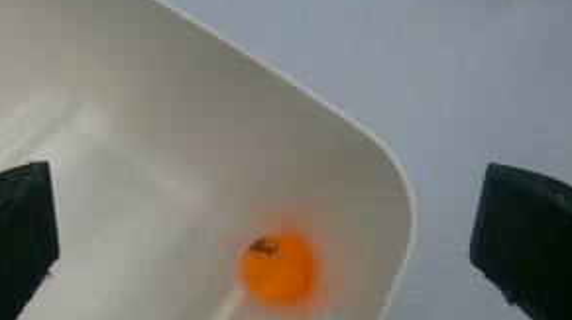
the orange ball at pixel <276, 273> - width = 4.0 centimeters.
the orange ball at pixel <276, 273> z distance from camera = 25.4 centimeters.
